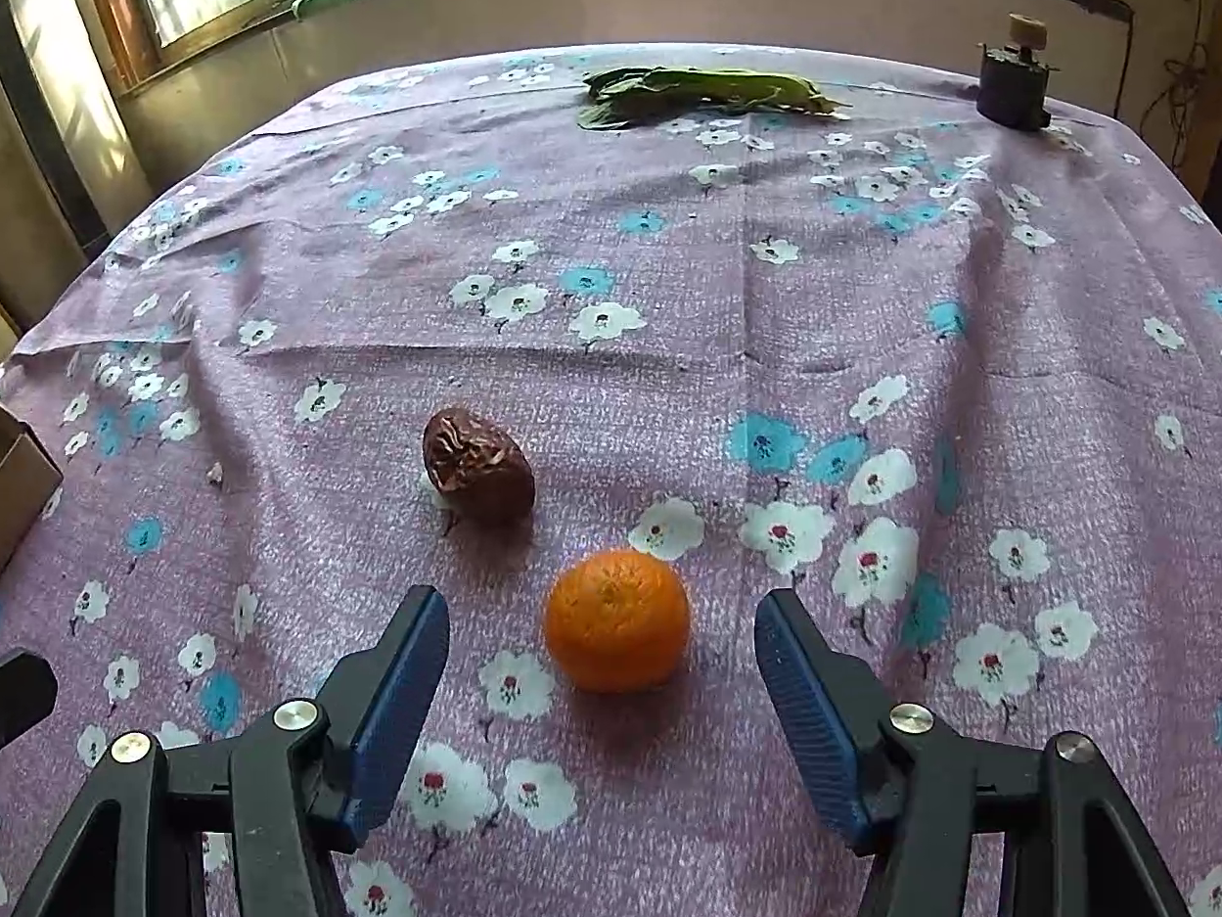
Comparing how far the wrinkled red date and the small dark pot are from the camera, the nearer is the wrinkled red date.
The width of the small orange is 3.4 cm.
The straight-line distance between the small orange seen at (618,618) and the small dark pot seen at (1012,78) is 47.2 cm.
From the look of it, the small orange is 12.7 cm from the camera.
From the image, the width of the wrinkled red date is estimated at 2.6 cm.
